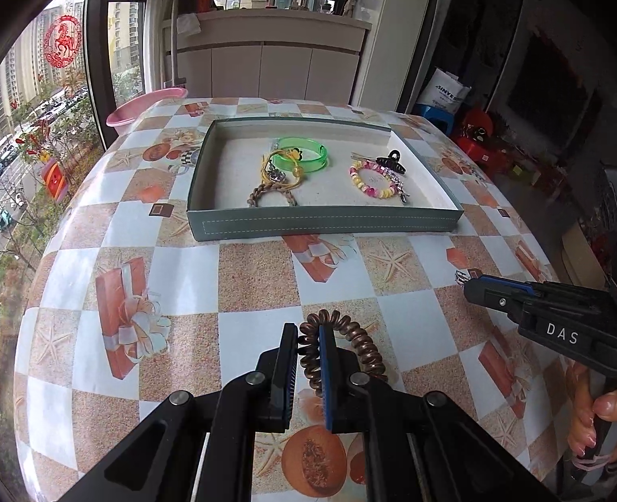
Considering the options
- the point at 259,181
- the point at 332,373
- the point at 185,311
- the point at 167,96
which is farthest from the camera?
the point at 167,96

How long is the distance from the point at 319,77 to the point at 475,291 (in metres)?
1.559

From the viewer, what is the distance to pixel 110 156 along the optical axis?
0.891 ft

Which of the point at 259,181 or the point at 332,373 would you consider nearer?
the point at 332,373

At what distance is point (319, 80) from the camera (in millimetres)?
1276

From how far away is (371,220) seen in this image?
232 mm

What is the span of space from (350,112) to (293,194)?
14.14 inches

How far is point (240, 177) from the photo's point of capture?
0.276 metres

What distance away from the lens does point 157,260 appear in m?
0.189

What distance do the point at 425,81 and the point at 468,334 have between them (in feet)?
5.693

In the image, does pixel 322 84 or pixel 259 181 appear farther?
pixel 322 84

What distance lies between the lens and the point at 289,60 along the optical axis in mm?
1140

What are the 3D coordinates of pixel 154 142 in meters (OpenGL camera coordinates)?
(-0.239, 0.172, -0.305)

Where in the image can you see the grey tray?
(327, 227)

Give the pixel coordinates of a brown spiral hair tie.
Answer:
[346,349]

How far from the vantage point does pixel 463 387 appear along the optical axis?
0.155 meters

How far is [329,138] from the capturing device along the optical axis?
37.0 cm

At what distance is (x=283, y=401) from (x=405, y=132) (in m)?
0.543

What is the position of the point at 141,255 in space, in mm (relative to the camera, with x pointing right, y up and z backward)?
(-150, -2, -187)
